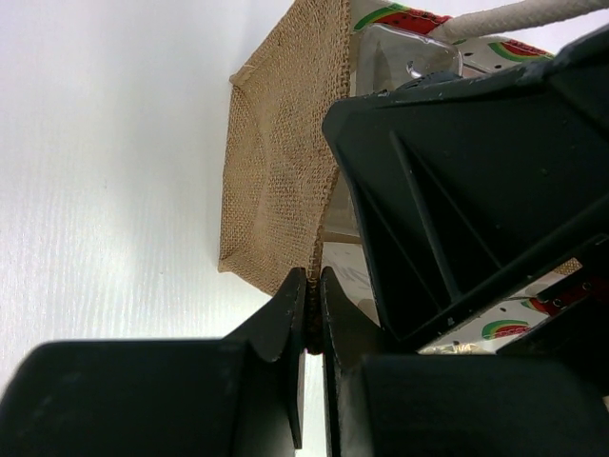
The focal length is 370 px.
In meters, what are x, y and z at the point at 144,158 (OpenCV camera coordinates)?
(-0.109, -0.047, 0.245)

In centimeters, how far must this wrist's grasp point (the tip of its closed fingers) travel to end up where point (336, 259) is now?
9.2

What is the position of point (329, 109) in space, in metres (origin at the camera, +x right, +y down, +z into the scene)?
(0.006, -0.038, 0.116)

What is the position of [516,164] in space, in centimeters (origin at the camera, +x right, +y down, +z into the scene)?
(3.7, -1.2, 6.7)

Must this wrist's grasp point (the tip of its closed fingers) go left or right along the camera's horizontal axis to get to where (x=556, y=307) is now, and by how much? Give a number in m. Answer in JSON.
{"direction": "right", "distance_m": 0.070}

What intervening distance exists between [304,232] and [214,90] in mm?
162

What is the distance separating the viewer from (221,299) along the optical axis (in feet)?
0.887

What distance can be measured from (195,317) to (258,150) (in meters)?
0.129

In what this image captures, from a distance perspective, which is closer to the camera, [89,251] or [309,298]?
[309,298]

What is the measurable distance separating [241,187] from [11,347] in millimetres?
169

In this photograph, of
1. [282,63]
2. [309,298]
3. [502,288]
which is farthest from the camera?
[282,63]

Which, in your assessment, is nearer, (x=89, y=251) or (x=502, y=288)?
(x=502, y=288)

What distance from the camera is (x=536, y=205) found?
0.065 m

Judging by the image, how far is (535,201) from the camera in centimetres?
6.5

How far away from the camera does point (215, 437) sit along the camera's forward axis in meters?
0.030

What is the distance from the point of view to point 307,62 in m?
0.148

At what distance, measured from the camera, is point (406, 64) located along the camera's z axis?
0.437 feet

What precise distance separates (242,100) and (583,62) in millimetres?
225

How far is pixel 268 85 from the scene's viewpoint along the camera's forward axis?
0.637 feet

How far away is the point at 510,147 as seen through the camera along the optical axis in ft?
0.220

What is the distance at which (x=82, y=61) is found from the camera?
8.97 inches

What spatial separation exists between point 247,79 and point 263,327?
190 millimetres

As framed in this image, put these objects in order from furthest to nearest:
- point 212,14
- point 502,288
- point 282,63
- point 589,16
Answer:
point 589,16 > point 212,14 > point 282,63 > point 502,288

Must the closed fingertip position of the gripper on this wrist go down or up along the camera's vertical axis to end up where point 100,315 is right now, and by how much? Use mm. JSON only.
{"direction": "down", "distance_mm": 37}

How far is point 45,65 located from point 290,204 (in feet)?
0.603

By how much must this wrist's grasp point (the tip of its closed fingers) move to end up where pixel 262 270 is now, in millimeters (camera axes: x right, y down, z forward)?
(-26, 3, 50)

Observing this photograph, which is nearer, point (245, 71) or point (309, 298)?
point (309, 298)
